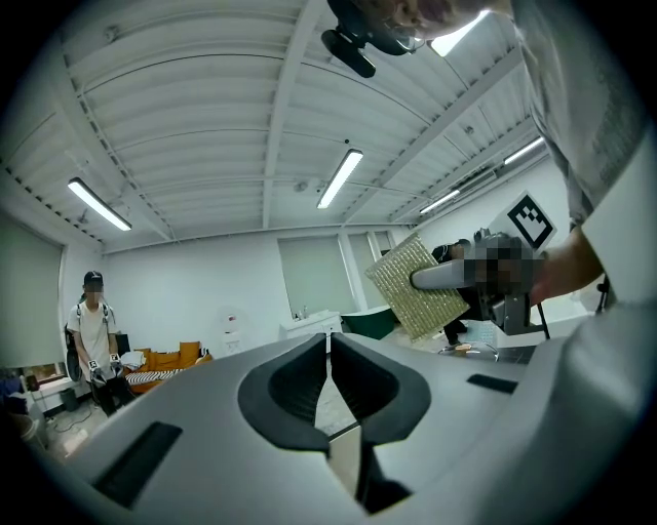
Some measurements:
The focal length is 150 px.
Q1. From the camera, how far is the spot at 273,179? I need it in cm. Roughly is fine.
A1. 182 cm

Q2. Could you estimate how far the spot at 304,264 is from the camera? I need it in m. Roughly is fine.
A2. 3.41 m

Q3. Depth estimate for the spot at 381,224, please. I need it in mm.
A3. 4265 mm

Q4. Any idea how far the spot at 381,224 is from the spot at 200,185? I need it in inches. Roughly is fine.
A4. 166 in

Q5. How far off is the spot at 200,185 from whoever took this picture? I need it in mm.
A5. 1621 mm

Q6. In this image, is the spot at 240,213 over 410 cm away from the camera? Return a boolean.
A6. false

